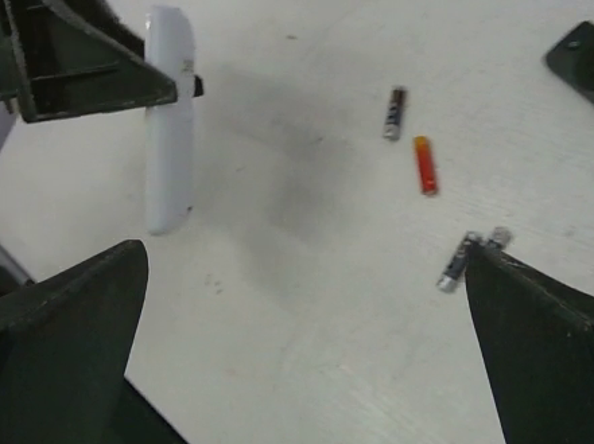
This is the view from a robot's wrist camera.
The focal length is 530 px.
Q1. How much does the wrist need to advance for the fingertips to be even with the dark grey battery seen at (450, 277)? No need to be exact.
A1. Depth-wise, along the approach, the dark grey battery seen at (450, 277) lies in front of the fingers by 10 cm.

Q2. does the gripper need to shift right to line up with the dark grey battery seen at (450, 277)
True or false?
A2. True.

